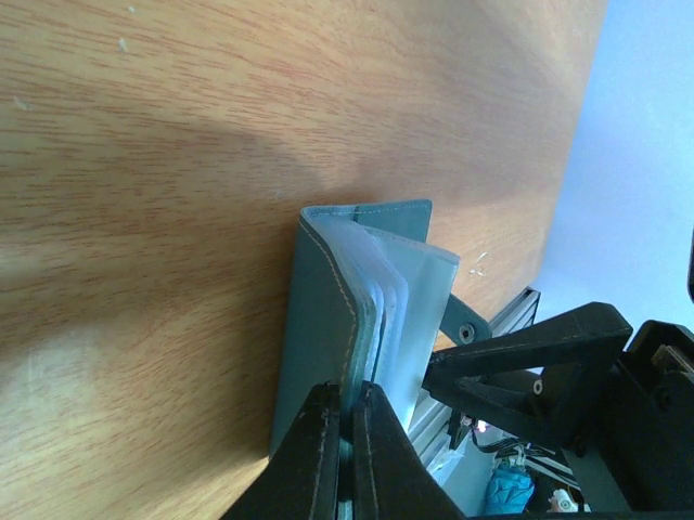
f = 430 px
the surface at (x=48, y=252) camera range: 8.6cm
the surface at (x=75, y=174) depth: 8.6cm
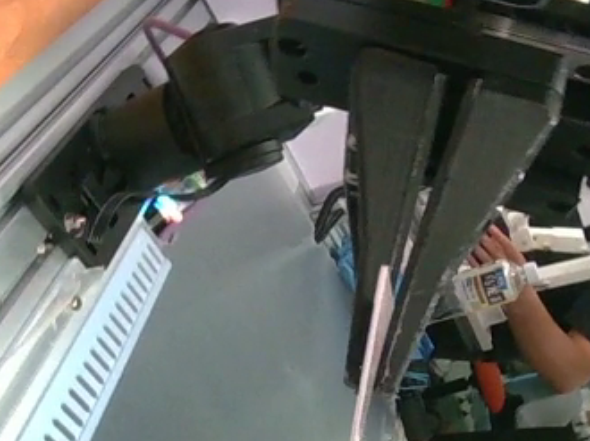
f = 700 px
the surface at (x=117, y=409) camera range: 42.0cm
the surface at (x=220, y=175) depth: 45.6cm
